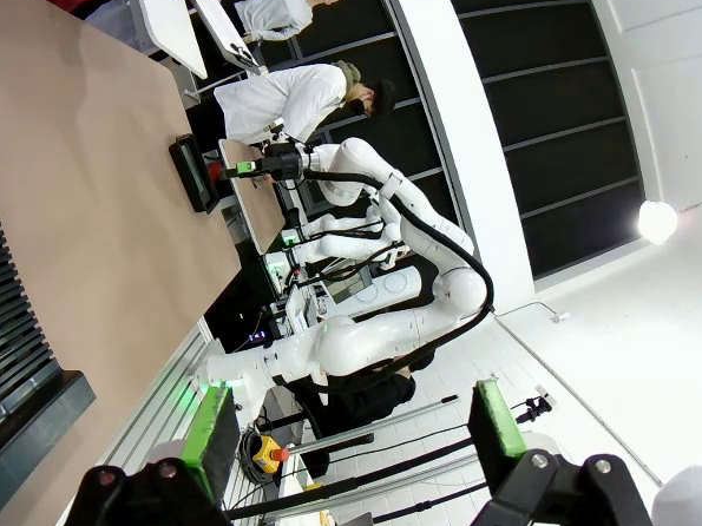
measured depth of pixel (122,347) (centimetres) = 47.3
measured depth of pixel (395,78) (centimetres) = 469.3
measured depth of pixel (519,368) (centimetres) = 403.2
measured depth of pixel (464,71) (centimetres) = 444.7
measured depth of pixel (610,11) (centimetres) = 414.4
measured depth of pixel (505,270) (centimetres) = 509.2
